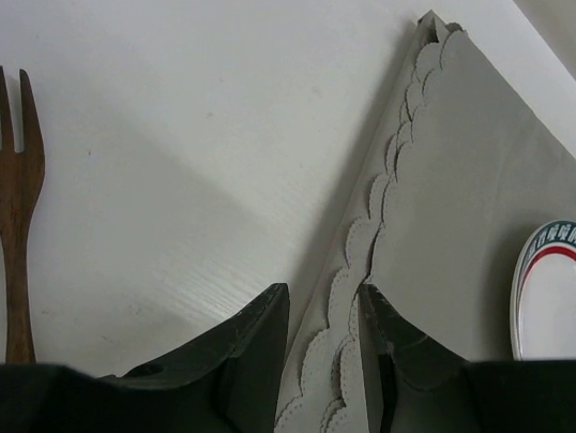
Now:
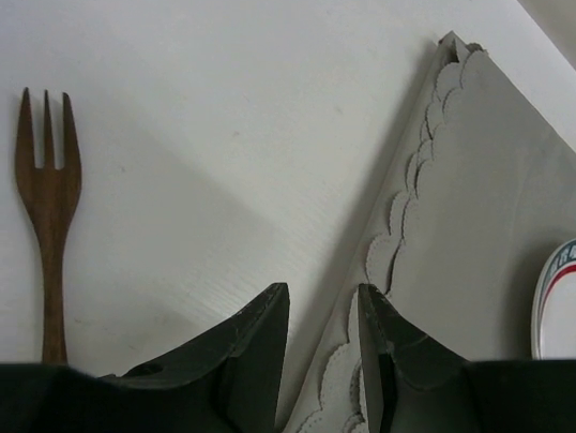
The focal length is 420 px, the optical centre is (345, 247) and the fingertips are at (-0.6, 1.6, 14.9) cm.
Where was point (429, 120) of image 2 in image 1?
[409, 101]
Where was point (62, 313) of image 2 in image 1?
[27, 304]
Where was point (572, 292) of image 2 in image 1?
[549, 273]
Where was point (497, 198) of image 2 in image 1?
[476, 181]
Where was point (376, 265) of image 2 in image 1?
[356, 249]
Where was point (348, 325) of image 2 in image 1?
[328, 310]
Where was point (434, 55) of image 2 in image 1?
[413, 35]
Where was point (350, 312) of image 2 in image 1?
[330, 297]
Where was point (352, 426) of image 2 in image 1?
[333, 411]
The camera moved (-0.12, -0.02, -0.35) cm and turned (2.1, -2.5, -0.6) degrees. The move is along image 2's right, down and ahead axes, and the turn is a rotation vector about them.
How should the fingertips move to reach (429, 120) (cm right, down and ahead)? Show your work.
Same point in image 1: (409, 101)
Lens distortion: small
Without the rotation = (409, 101) rotated by (-2.1, 2.5, 0.6) degrees = (428, 118)
Disparity in y = 118 − 120 = -2 px, too small to triangulate
Depth ≈ 28.6 cm
Right of the camera = (x − centre x) × depth ÷ focal length = (429 − 345) × 28.6 ÷ 420 = 5.7 cm
Down from the camera = (y − centre y) × depth ÷ focal length = (120 − 247) × 28.6 ÷ 420 = -8.6 cm
Offset = (right, down, depth) − fingertips = (5.7, -8.6, 28.6) − (-0.6, 1.6, 14.9) = (6.3, -10.2, 13.7) cm
Between the fingers? no
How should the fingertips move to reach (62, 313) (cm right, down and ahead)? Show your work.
Same point in image 1: (27, 304)
Lens distortion: small
Without the rotation = (27, 304) rotated by (-2.1, 2.5, 0.6) degrees = (53, 315)
Disparity in x = 53 − 62 = -9 px, too small to triangulate
Depth ≈ 16.4 cm
Right of the camera ≈ -11.2 cm
Down from the camera ≈ 2.6 cm
Offset = (right, down, depth) − fingertips = (-11.2, 2.6, 16.4) − (-0.6, 1.6, 14.9) = (-10.6, 1.0, 1.5) cm
Between the fingers? no
